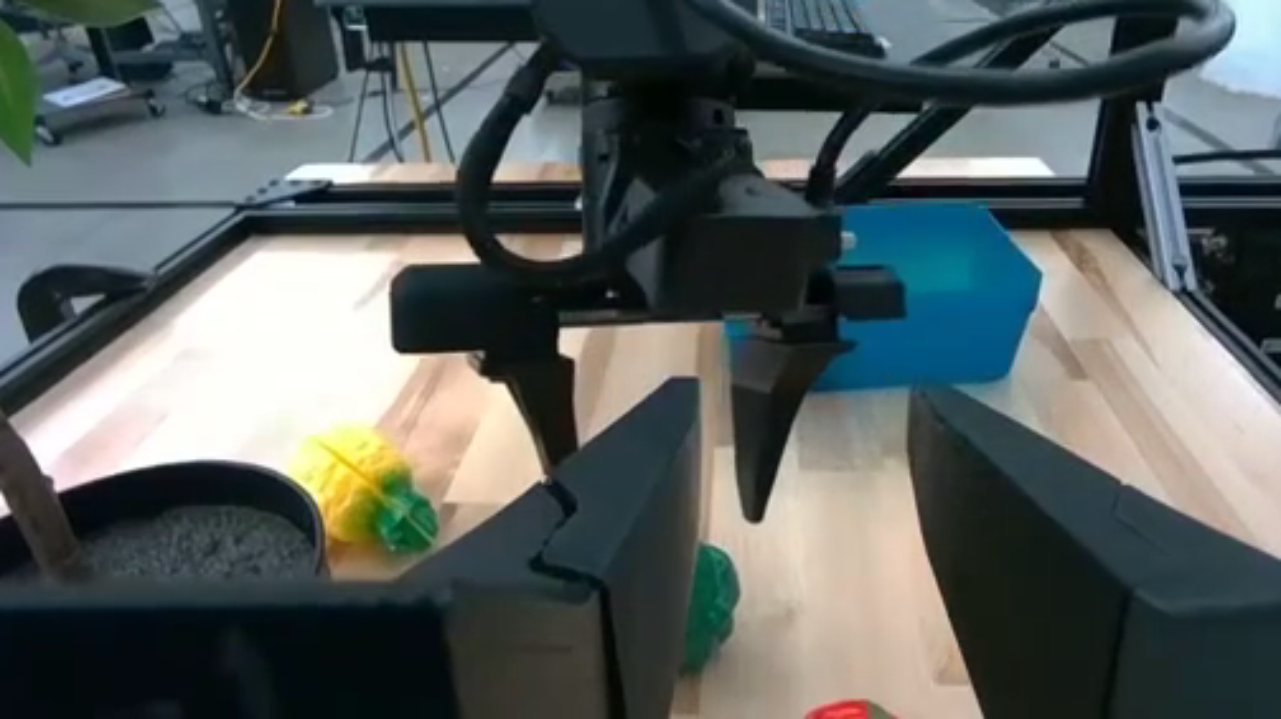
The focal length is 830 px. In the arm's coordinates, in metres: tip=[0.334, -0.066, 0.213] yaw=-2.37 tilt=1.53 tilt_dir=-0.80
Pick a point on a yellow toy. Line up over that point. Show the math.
Yellow toy: pixel (354, 473)
Spot straight below the gripper: below the image
Error right in the image ≈ -0.202 m
Error up in the image ≈ 0.255 m
Image right, in the arm's axes = (cos(yaw), sin(yaw)) = (cos(-2.37), sin(-2.37)) = (-0.717, -0.697)
Image up, in the arm's axes = (-sin(yaw), cos(yaw)) = (0.697, -0.717)
Move = error right × image right + error up × image up = -0.202 × (-0.717, -0.697) + 0.255 × (0.697, -0.717) = (0.323, -0.042) m
Goal = tip + move = (0.334, -0.066) + (0.323, -0.042) = (0.657, -0.108) m
Distance to move = √(0.323² + (-0.042)²) = 0.326 m
Already lined up (within 0.02 m)? 0.326 ≥ 0.02, so no
